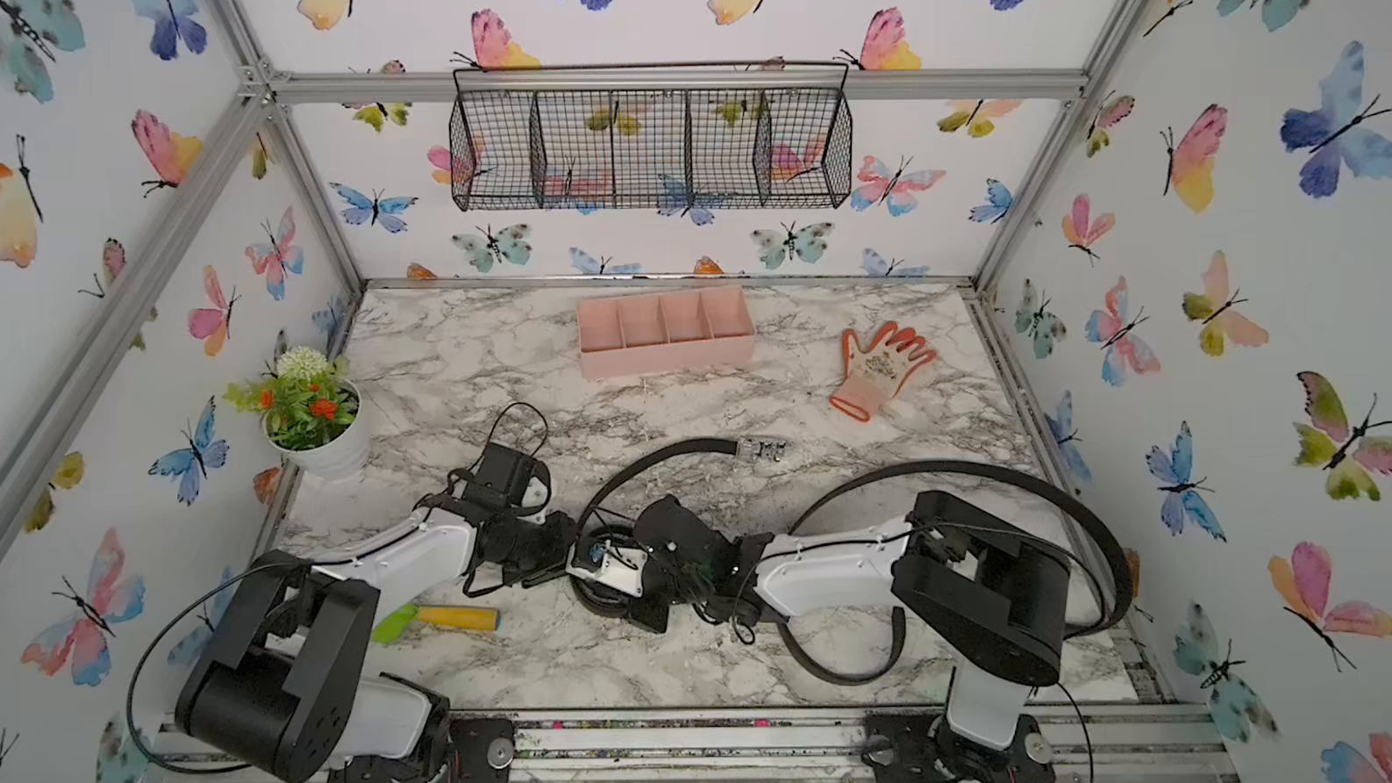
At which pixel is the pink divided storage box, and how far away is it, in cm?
(674, 328), 116.5 cm
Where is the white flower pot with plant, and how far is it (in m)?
(309, 402), 0.871 m
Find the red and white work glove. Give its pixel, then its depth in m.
(873, 374), 1.089 m
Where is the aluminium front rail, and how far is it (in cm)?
(547, 743), 76.5 cm
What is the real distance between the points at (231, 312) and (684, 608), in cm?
74.3
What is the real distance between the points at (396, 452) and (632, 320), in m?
0.45
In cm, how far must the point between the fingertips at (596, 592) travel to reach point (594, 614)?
2.7
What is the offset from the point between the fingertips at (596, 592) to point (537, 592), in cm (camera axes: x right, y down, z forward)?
-7.8, 0.6, 1.9
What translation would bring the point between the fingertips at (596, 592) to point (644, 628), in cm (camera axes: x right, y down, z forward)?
6.1, 1.2, -7.8
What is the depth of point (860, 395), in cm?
106.8
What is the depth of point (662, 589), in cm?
74.7
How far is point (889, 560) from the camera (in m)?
0.51
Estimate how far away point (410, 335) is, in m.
1.16
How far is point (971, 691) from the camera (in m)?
0.58
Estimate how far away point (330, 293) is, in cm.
120.5
